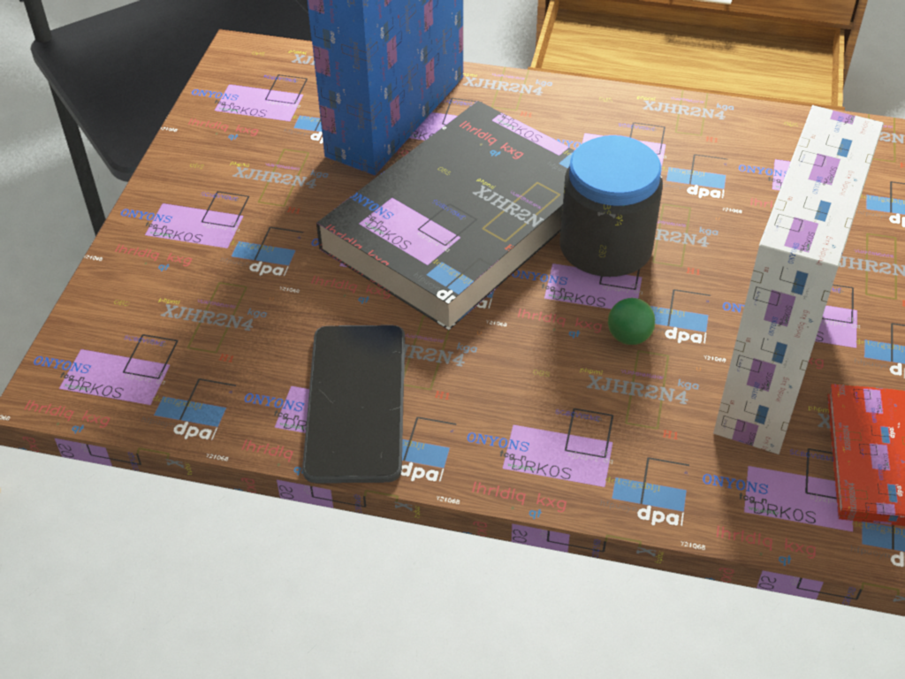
Prompt: Work out whether the ball seen at [631, 321] or the box seen at [794, 276] is the more distant one.
Response: ball

Prompt: i need the depth for the spot at pixel [640, 310]
Measure in inches. Leave out the unit.
Response: 40.8

Prompt: Give me the range from the camera to the book seen at [453, 214]. Measure in inches. Leave out the unit.
Response: 44.1

Prompt: What distance separates the phone seen at [355, 405] from the camera? Measure in inches. Leave out the unit.
Response: 39.8

Prompt: Work out how far the spot at pixel [699, 333] is from the camera's viewpoint. Measure in inches. Leave out the unit.
Response: 42.1

Prompt: How much further from the camera does the spot at pixel [632, 127] appear to be than the spot at pixel [370, 321]? Measure in inches. Leave out the unit.
Response: 6.7

Prompt: What is the distance between the camera and the spot at pixel [612, 550]? Measure in inches. Leave out the unit.
Response: 37.1

